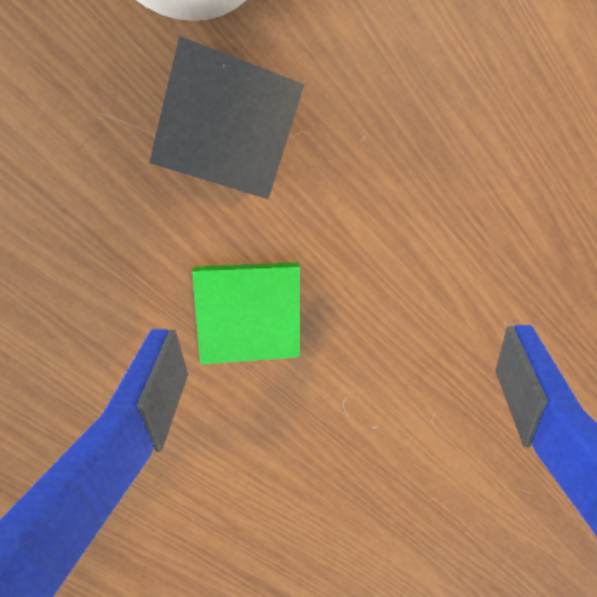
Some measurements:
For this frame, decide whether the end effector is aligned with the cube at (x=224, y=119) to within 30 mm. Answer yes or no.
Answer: no
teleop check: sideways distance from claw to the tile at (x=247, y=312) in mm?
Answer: left 45 mm
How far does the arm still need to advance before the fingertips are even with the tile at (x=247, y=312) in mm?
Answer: 76 mm
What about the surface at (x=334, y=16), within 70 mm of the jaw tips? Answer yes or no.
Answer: no
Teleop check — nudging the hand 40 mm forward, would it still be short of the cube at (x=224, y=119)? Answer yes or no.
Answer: yes
